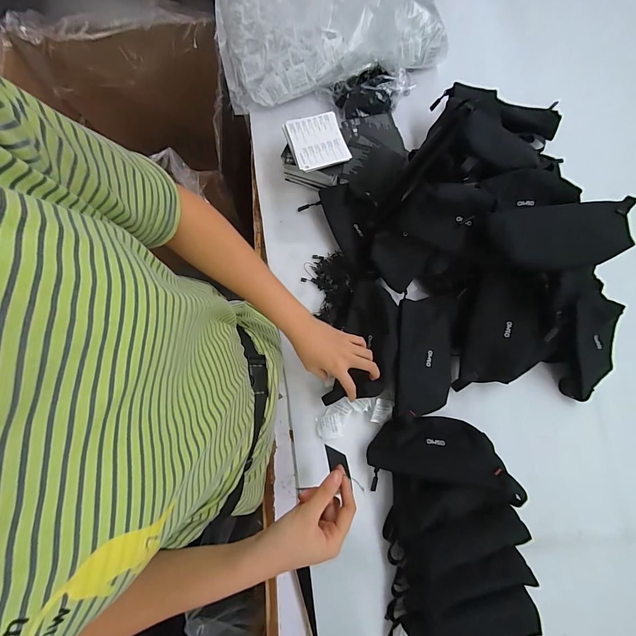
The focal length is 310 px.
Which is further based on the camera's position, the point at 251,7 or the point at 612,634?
the point at 251,7

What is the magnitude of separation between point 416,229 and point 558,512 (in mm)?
529

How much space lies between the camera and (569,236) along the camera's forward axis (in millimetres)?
451

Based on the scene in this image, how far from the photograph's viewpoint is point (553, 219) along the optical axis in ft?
1.51

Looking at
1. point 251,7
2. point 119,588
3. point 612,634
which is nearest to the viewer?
point 119,588

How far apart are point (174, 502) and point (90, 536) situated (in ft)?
0.18

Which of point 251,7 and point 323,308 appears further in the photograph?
point 251,7

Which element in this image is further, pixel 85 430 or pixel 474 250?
pixel 474 250

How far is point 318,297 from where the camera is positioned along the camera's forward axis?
1.901 feet

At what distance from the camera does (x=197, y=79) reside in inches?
39.89

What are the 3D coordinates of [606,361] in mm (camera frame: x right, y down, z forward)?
(497, 75, 531)

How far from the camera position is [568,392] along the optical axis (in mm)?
550

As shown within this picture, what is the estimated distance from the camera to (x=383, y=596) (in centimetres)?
46.1

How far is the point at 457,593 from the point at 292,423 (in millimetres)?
326

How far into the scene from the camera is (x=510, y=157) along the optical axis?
0.53 metres

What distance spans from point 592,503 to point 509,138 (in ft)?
2.12

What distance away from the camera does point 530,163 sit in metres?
0.52

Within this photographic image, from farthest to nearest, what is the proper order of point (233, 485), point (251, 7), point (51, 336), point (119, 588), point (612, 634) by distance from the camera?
point (251, 7), point (612, 634), point (233, 485), point (119, 588), point (51, 336)

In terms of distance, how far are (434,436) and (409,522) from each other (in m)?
0.13

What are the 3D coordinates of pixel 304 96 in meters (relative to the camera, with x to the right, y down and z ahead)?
(-0.028, -0.456, 0.662)

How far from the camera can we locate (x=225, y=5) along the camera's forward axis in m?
0.65

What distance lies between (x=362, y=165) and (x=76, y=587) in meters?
0.66

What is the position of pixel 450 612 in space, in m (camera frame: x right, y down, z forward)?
(0.178, 0.394, 0.403)
